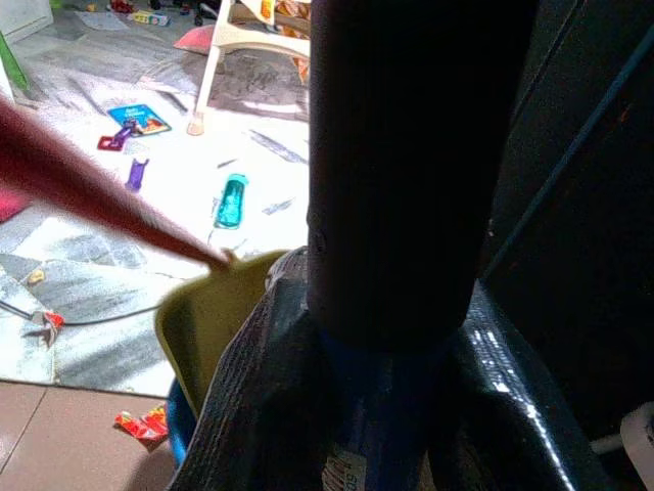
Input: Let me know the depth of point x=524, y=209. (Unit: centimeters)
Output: 52.3
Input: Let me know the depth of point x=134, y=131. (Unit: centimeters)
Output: 148.5
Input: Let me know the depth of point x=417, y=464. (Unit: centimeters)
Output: 7.3
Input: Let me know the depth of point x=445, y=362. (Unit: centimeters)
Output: 6.3
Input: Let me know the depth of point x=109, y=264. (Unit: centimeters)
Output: 103.7
